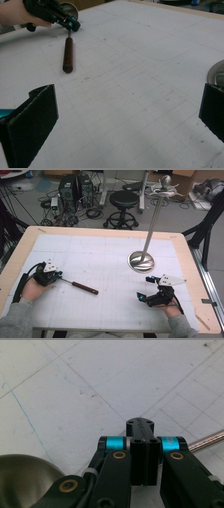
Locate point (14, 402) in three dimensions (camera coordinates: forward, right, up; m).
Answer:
(0.166, -0.101, 0.022)

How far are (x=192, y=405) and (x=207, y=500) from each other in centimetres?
8.7

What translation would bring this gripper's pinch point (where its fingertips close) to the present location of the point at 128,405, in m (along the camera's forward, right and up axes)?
(0.016, -0.004, 0.023)

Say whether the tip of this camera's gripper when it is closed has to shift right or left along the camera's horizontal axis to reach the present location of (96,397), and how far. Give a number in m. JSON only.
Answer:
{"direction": "left", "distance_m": 0.033}

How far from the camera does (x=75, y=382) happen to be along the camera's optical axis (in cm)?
15.6

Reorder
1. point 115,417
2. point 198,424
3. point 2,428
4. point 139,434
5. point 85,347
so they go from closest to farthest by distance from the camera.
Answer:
point 139,434
point 198,424
point 115,417
point 2,428
point 85,347

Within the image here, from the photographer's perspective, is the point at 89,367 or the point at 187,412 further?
the point at 89,367

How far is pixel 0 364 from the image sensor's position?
0.669ft

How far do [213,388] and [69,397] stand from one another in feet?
0.41

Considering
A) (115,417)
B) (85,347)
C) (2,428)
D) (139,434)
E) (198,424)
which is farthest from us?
(85,347)

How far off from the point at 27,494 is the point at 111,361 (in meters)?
0.13

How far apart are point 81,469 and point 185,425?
0.08 meters

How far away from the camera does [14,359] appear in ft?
0.66

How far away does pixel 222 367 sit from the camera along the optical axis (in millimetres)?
120

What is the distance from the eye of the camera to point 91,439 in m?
0.12

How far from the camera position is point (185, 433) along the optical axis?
0.347 feet

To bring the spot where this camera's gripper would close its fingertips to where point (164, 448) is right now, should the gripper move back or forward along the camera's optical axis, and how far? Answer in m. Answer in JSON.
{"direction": "back", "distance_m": 0.038}

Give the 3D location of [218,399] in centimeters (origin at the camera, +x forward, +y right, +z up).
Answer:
(11.0, 8.2, 1.9)

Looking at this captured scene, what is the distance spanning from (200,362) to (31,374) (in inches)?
6.96

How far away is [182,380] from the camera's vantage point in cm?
12.5

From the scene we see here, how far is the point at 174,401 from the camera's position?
0.12m

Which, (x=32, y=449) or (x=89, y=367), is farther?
(x=89, y=367)

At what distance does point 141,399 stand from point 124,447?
6.2 centimetres

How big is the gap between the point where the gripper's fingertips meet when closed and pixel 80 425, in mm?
50

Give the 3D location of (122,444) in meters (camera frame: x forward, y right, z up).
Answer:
(0.079, 0.006, -0.011)

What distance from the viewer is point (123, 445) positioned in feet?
0.26

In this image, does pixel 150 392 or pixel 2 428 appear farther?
pixel 2 428
